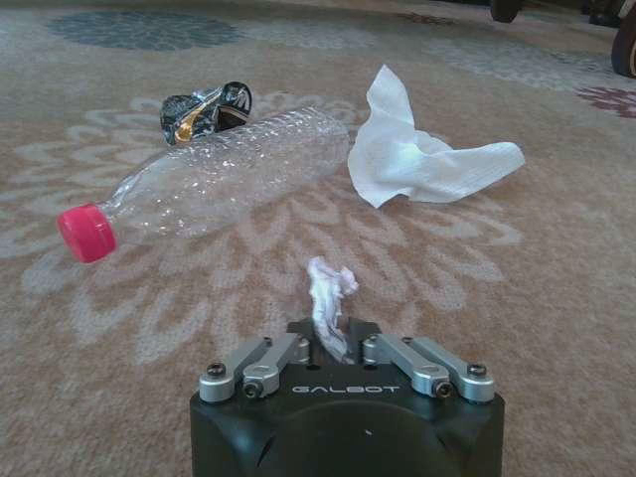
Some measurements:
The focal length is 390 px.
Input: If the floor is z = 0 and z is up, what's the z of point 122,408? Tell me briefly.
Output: Its height is 0 millimeters.
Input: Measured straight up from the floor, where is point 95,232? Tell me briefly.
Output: It's 38 millimeters up.
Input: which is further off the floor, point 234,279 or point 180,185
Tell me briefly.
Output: It's point 180,185.
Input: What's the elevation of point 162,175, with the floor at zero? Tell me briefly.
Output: Its height is 51 millimeters.
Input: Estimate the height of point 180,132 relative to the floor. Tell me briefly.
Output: Its height is 19 millimeters.
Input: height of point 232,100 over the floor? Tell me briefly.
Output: Its height is 48 millimeters.
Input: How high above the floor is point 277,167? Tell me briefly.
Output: It's 31 millimeters up.
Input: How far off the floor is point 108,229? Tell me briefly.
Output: It's 37 millimeters up.
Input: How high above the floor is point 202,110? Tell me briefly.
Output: It's 32 millimeters up.
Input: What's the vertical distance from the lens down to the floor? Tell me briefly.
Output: The camera is at 175 millimeters.
